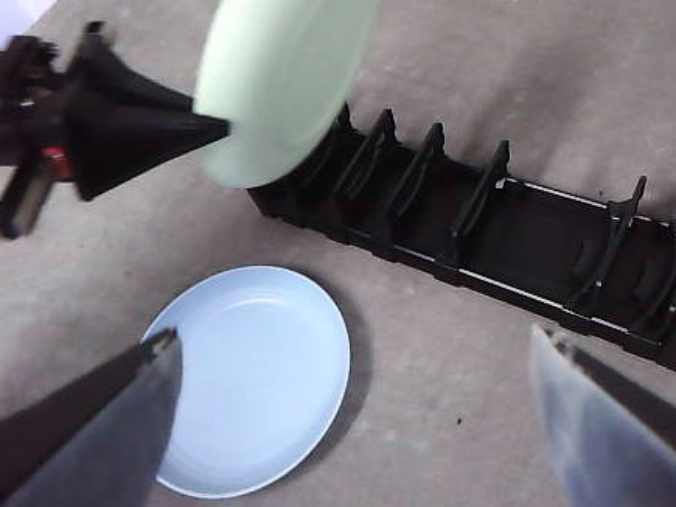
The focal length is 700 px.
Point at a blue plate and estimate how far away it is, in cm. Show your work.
Pixel: (266, 349)
Opposite edges: (239, 267), (261, 487)
Size in pixels = √((261 - 239)² + (487 - 267)²) = 221 px
Physical size ≈ 19.4 cm
Distance = focal length · physical size / size in pixels = 700 · 19.4 / 221 = 61.4 cm
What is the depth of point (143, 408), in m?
0.109
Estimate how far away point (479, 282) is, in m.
0.591
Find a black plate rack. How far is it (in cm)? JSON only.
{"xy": [594, 266], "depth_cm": 57.5}
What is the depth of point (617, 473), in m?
0.102
